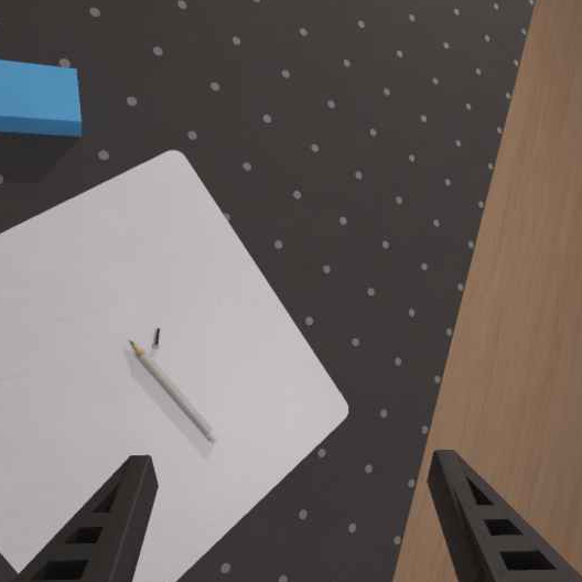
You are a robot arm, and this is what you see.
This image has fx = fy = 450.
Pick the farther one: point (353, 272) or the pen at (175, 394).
Point (353, 272) is the more distant one.

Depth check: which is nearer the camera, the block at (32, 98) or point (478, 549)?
Point (478, 549) is nearer.

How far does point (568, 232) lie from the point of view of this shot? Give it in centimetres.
Around 200.7 cm.

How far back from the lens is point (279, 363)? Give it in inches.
17.4 in or so.

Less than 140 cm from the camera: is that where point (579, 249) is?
No

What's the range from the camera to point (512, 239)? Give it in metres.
1.849 m from the camera.

